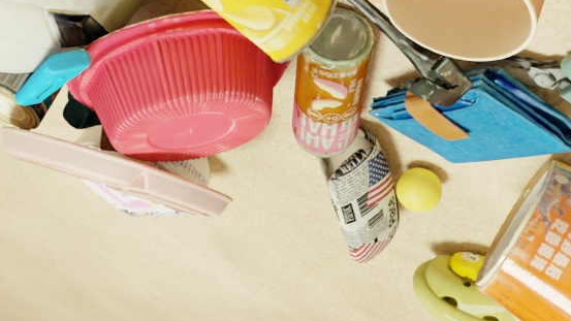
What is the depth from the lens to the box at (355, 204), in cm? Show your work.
Edges: (362, 129), (363, 262)
Real size parallel to the image plane: about 12.4 cm
Size in pixels = sqrt((363 - 362)^2 + (262 - 129)^2) = 133 px
Focal length: about 950 px
Distance = focal length * real size / size in pixels = 950 * 12.4 / 133 = 88.6 cm
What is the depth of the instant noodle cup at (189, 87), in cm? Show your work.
Edges: (66, 85), (275, 85)
Real size parallel to the image plane: about 17.4 cm
Size in pixels = 275 - 66 = 209 px
Distance = focal length * real size / size in pixels = 950 * 17.4 / 209 = 79.1 cm
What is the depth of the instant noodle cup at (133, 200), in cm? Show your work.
Edges: (76, 141), (209, 179)
Real size parallel to the image plane: about 15.6 cm
Size in pixels = sqrt((209 - 76)^2 + (179 - 141)^2) = 138 px
Distance = focal length * real size / size in pixels = 950 * 15.6 / 138 = 107.4 cm
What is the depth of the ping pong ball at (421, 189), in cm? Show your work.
Edges: (395, 189), (442, 189)
Real size parallel to the image plane: about 4.3 cm
Size in pixels = 442 - 395 = 47 px
Distance = focal length * real size / size in pixels = 950 * 4.3 / 47 = 86.9 cm
